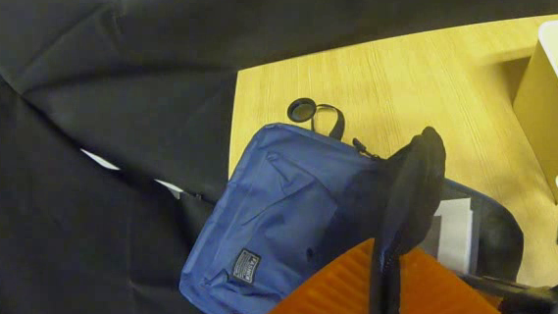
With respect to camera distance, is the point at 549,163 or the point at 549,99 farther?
the point at 549,163

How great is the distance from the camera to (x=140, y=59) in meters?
0.527

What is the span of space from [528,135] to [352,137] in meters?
0.309

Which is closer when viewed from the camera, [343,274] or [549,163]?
[343,274]

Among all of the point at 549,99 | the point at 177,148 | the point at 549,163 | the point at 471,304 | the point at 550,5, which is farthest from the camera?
the point at 177,148

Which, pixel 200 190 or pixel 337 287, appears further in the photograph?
pixel 200 190

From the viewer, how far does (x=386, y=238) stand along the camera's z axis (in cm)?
13.0

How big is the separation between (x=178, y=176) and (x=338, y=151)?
587 mm

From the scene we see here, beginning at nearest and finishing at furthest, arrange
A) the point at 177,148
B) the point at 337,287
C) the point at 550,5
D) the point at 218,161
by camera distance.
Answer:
the point at 337,287
the point at 550,5
the point at 177,148
the point at 218,161

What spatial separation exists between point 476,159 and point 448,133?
0.069 metres

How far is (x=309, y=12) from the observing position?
48.7cm

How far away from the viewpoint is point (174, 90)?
0.651 meters

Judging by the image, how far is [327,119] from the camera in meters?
0.572

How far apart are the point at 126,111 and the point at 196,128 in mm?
197

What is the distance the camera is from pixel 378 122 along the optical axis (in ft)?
1.717

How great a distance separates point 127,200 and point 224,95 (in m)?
0.365

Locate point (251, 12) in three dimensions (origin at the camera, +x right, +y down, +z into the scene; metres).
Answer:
(-0.061, -0.269, 0.481)

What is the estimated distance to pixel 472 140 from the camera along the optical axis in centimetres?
44.4

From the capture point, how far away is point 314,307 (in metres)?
0.093

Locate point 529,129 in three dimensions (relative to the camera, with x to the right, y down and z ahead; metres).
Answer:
(0.398, -0.039, 0.388)

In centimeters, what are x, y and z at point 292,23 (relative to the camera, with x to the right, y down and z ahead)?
(1.3, -27.0, 52.0)

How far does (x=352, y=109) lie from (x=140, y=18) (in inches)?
16.44

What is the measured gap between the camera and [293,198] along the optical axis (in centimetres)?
40.4
